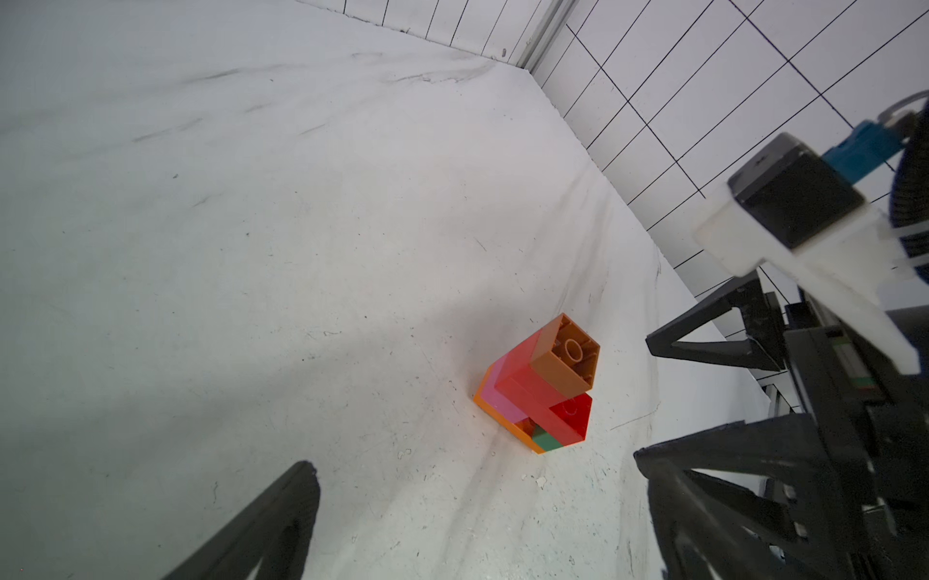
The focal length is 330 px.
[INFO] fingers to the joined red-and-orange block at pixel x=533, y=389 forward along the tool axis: 9.1 cm
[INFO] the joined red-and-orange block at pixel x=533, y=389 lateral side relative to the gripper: right
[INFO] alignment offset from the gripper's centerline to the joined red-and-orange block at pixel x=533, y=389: 3.2 cm to the right, then 5.3 cm down
